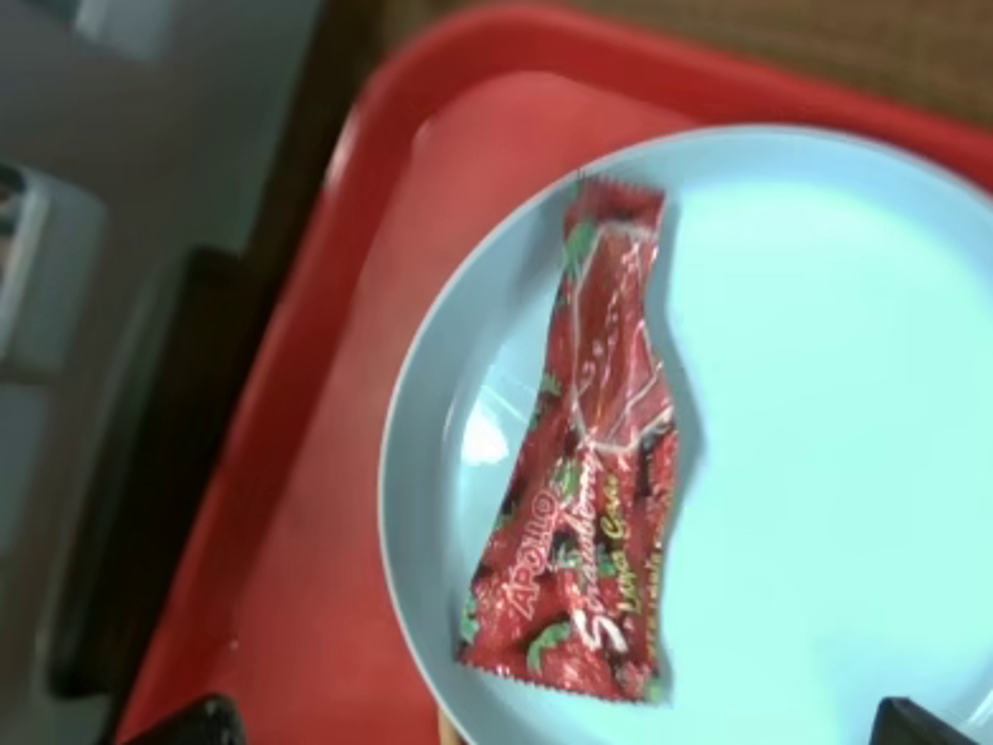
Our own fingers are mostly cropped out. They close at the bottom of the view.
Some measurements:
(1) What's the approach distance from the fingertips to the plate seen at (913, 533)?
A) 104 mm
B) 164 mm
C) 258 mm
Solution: A
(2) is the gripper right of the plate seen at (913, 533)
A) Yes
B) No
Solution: B
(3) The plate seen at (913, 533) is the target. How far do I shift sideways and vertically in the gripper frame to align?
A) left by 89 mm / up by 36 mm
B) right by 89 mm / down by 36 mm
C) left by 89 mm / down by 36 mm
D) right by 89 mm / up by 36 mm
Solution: B
